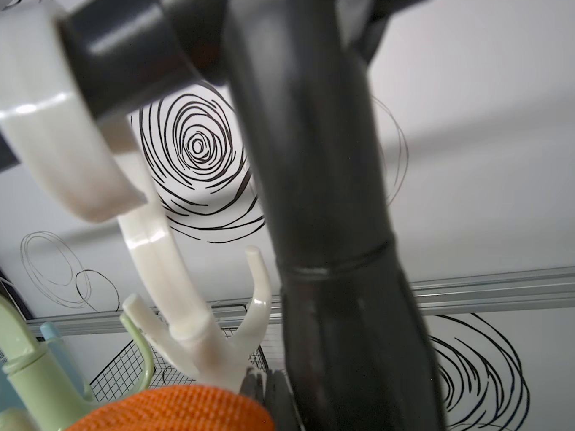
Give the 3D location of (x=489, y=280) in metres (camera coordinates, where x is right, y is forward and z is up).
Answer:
(0.248, 0.370, -0.076)

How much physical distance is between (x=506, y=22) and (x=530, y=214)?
0.188 m

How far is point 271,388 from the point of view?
8.2 cm

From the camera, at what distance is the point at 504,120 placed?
31.8cm

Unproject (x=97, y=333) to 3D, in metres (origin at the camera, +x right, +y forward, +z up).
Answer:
(-0.453, 0.624, -0.262)

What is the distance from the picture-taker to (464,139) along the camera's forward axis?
33.2cm

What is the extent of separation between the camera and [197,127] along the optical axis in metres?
0.396

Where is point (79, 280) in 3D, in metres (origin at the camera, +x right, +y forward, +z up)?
(-0.462, 0.584, -0.135)

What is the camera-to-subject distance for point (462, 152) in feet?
1.104

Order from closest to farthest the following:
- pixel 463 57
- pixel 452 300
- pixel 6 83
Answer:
pixel 6 83, pixel 463 57, pixel 452 300

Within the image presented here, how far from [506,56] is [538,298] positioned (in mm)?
255

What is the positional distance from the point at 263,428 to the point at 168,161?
0.421 metres

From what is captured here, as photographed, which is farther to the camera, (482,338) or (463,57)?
(482,338)

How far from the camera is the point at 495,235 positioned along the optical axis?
358 mm

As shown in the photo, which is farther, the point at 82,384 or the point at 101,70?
the point at 82,384

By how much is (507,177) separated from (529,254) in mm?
95

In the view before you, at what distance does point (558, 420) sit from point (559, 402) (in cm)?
3.1

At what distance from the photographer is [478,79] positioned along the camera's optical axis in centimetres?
31.1

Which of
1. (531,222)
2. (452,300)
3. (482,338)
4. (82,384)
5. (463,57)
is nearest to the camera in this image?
(82,384)

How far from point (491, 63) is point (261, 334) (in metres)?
0.334

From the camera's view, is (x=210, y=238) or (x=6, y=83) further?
(x=210, y=238)

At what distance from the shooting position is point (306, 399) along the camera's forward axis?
6.7 centimetres

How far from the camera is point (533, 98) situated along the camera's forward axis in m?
0.307
